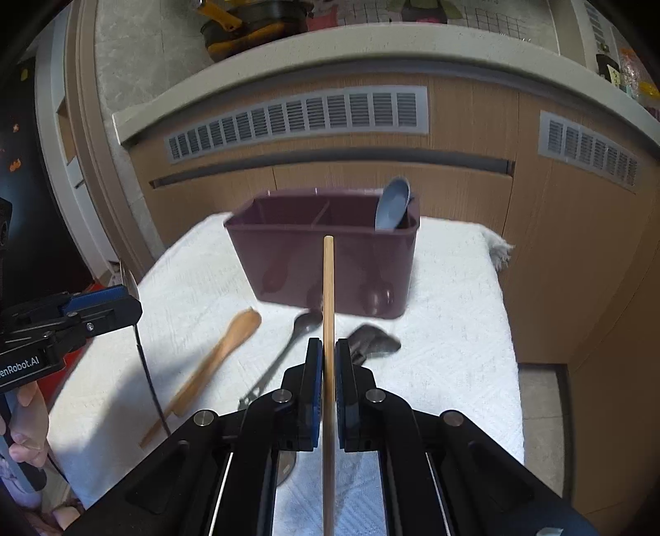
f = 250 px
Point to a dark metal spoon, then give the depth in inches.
(303, 326), 10 inches
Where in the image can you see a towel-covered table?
(454, 330)
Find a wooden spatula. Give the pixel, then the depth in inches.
(215, 363), 9 inches
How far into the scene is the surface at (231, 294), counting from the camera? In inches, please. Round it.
13
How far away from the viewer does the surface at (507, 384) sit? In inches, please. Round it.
7
